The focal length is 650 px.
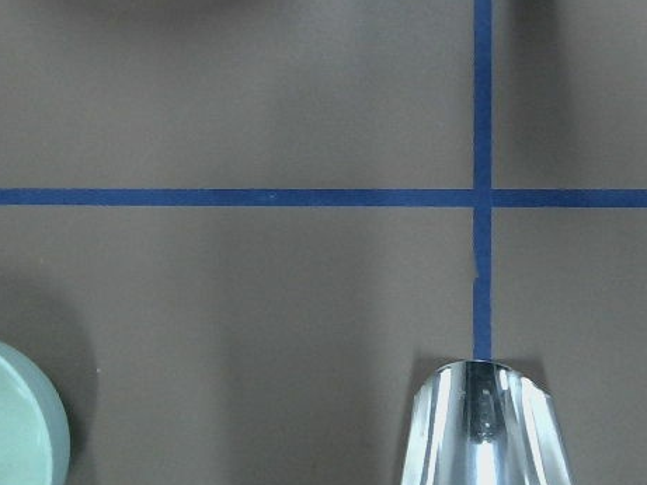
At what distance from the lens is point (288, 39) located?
371 millimetres

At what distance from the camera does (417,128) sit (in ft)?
1.183

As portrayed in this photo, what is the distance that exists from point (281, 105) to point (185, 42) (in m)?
0.069

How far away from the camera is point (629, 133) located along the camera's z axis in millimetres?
344

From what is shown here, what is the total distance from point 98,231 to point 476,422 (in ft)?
0.785

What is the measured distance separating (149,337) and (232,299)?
54 mm

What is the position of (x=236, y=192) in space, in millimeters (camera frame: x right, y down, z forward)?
(-50, -29, 377)

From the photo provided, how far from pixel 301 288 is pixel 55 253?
14.8 centimetres

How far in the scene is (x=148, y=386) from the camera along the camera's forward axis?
386 mm

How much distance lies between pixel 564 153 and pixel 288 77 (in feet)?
0.529

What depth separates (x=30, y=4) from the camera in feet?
1.291

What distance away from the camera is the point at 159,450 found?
0.386m

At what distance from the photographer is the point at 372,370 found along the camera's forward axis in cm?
36.7

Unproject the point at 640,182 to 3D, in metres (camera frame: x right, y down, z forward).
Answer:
(0.172, -0.032, 0.344)

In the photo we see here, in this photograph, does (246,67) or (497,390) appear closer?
(497,390)

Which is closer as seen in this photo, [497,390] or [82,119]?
[497,390]

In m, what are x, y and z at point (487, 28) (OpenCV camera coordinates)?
(0.092, -0.120, 0.354)

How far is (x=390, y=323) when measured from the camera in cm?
36.5

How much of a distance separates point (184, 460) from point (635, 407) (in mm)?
252

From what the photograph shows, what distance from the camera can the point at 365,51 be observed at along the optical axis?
36.4 centimetres
